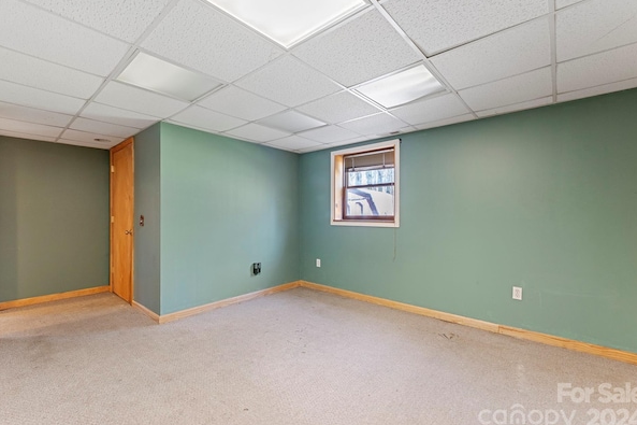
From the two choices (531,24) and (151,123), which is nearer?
(531,24)

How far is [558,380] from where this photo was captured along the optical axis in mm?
2174

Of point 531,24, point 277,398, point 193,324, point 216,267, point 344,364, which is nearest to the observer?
point 531,24

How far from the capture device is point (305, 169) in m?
5.00

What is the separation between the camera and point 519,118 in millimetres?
2995

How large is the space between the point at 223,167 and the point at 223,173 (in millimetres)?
85

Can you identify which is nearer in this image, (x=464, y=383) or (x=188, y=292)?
(x=464, y=383)

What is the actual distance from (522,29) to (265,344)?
2994 mm

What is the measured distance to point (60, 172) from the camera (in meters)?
4.40

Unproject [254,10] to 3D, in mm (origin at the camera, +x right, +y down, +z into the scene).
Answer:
(-333, -1043, 1590)

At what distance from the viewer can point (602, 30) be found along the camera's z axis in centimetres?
167

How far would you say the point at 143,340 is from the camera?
291cm

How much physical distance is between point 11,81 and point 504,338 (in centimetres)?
472

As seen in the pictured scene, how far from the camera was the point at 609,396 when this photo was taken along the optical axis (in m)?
1.98

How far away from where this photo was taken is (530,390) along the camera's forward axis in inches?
80.9

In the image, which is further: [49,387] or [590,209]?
[590,209]

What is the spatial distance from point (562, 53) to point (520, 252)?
184 centimetres

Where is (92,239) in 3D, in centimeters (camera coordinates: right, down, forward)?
(-344, 41, 468)

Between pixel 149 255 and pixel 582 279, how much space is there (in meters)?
4.49

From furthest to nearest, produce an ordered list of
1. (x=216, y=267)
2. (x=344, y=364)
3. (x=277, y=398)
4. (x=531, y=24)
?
(x=216, y=267) > (x=344, y=364) > (x=277, y=398) > (x=531, y=24)

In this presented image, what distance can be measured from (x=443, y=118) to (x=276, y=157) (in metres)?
2.49

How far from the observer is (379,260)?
160 inches

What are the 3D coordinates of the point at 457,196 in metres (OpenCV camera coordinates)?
(1.57, -0.18, 3.41)
